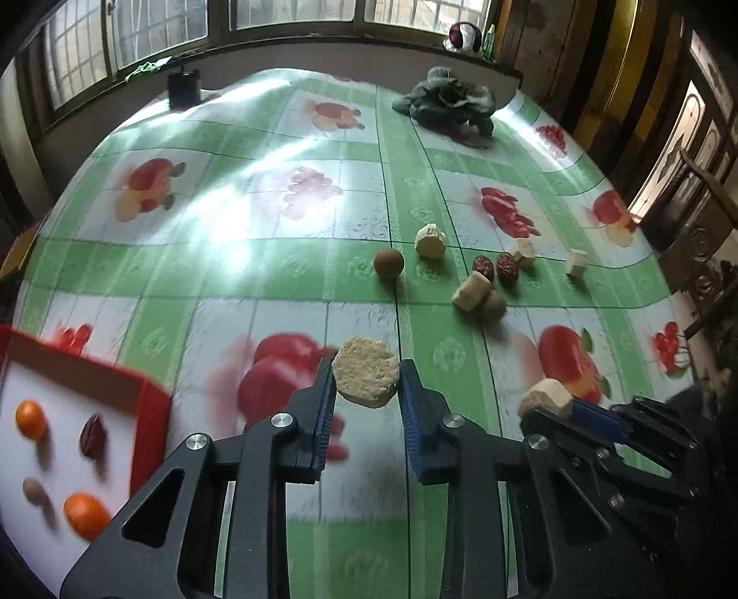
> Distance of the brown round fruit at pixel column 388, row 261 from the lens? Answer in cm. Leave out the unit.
19.3
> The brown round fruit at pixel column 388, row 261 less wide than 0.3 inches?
no
